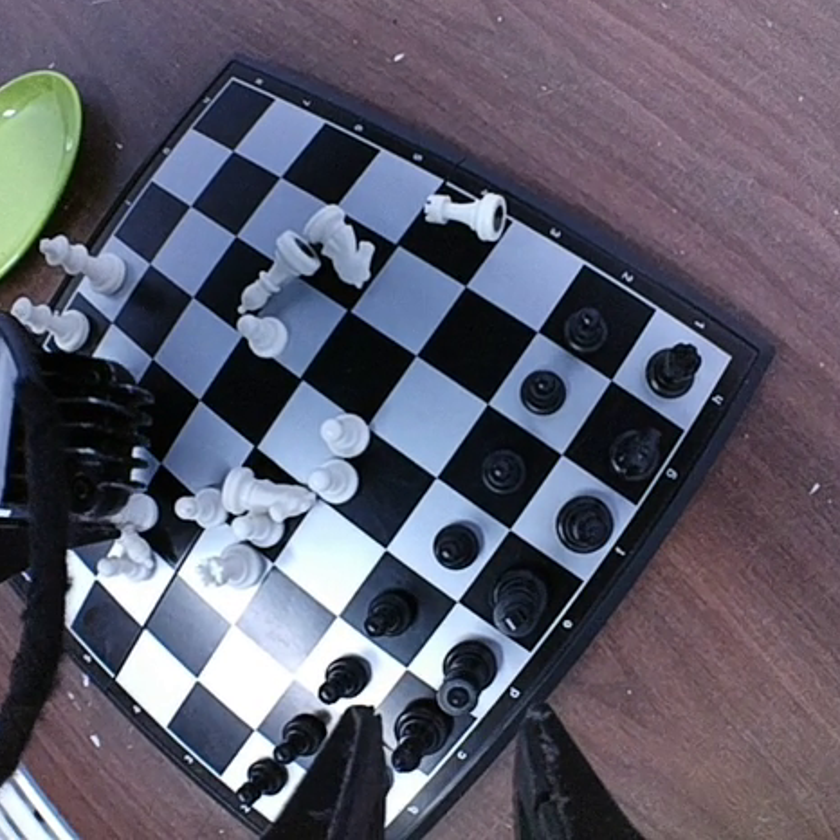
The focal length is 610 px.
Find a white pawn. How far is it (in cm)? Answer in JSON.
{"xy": [343, 433], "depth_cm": 21.5}
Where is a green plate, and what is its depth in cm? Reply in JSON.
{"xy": [6, 164], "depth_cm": 29.5}
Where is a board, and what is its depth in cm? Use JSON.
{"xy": [426, 352], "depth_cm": 22.2}
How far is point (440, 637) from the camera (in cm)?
20.6
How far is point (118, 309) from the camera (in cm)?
24.8
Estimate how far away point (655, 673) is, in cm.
20.8
